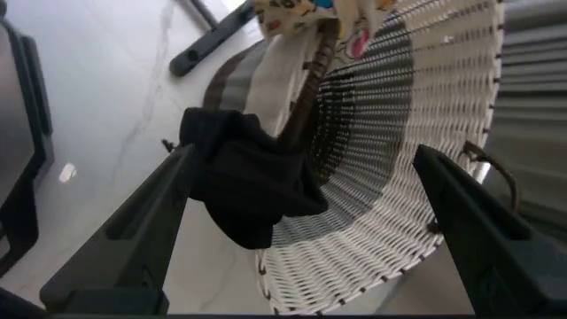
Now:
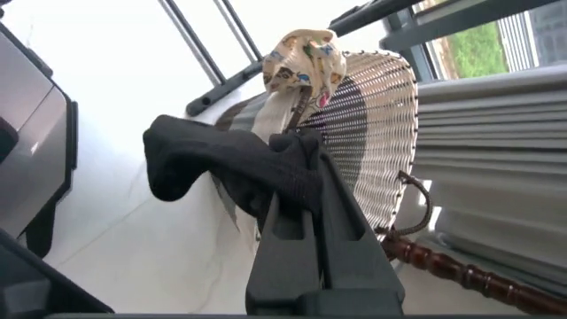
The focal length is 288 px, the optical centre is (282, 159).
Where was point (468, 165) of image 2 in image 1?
[540, 115]
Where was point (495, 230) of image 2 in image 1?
[563, 192]
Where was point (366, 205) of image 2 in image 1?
[413, 187]
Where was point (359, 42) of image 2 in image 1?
out of view
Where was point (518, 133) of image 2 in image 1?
out of view
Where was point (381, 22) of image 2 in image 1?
out of view
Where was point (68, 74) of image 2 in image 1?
out of view
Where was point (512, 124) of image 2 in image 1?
out of view
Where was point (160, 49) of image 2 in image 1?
out of view
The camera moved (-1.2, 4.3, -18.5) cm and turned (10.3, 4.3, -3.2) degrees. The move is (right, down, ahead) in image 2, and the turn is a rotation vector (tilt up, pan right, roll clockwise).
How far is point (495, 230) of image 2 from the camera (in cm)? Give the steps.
Same point in image 1: (563, 192)
Lens distortion: too large to triangulate
Estimated depth ≈ 118.4 cm
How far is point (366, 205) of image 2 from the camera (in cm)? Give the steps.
Same point in image 1: (413, 187)
Lens distortion: small
Corrected for the turn = (413, 187) rotated by (-10.3, -4.3, 3.2) degrees = (389, 246)
Shift in y = 246 - 205 = 41 px
Pixels from centre = 246 - 159 = 87 px
Depth = (focal length × move down - pixels from centre × move ahead) / shift = (288 × 4.3 - 87 × (-18.5)) / 41 = (1238.4 - (-1609.5)) / 41 = 2847.9 / 41 = 69.5 cm
